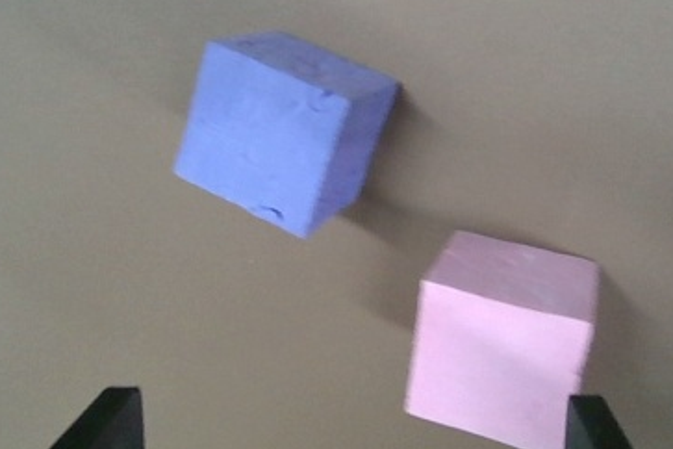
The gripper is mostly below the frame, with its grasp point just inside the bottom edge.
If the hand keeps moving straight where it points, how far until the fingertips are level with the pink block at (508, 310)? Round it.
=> Approximately 10 centimetres.
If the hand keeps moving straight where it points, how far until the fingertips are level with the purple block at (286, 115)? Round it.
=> Approximately 11 centimetres.
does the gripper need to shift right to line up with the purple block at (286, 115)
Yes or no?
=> No.
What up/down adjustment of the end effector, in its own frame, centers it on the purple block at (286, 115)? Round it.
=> Up by 7 centimetres.
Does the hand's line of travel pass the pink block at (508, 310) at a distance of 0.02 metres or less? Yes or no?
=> No.
